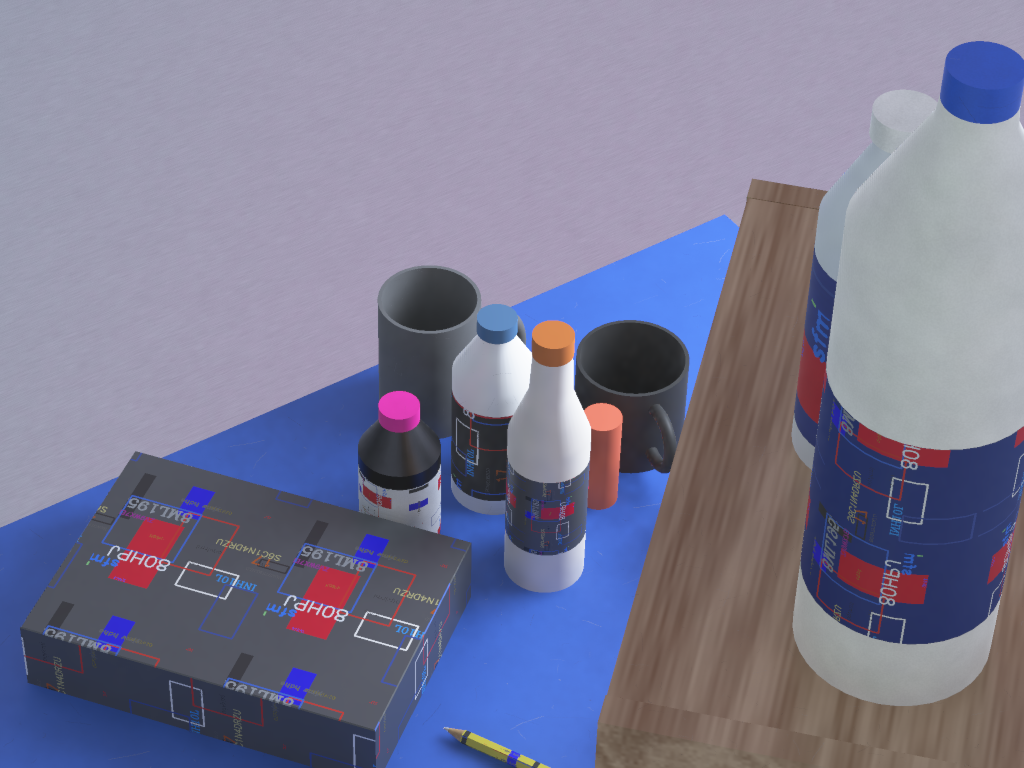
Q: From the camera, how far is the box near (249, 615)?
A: 2.01 m
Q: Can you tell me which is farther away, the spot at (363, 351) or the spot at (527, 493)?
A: the spot at (363, 351)
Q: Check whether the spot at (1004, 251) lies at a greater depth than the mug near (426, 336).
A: no
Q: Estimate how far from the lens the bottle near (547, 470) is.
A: 2.03 m
